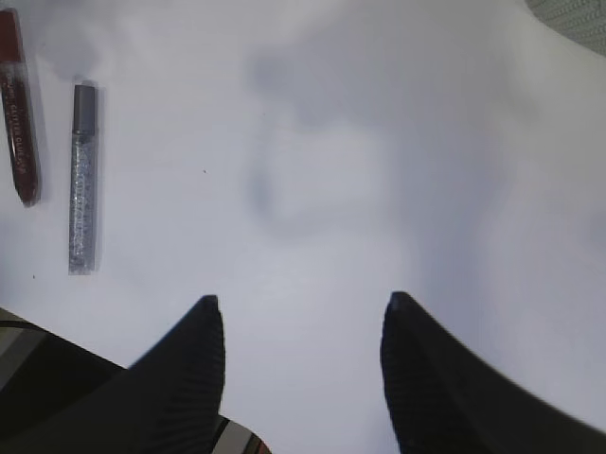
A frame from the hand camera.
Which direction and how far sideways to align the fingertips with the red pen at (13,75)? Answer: Roughly 0.19 m left for the red pen at (13,75).
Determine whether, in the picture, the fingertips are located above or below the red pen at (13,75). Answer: In the picture, the fingertips are below the red pen at (13,75).
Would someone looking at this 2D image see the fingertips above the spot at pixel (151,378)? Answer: Yes.
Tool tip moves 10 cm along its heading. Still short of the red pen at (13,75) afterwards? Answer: yes
